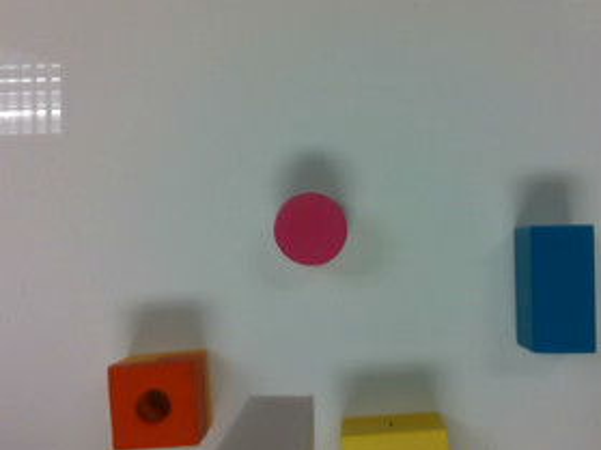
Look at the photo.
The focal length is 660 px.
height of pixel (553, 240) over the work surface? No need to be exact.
3cm
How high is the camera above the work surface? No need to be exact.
33cm
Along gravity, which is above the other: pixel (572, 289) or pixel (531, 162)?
Pixel (572, 289)
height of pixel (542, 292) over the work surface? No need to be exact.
3cm
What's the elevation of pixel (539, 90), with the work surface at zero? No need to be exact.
0cm
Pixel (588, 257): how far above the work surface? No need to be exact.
3cm
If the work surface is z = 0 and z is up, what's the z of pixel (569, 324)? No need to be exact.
3cm
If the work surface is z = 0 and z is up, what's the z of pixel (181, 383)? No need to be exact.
3cm
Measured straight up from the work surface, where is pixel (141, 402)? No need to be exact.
2cm
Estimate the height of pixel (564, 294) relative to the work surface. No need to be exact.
3cm
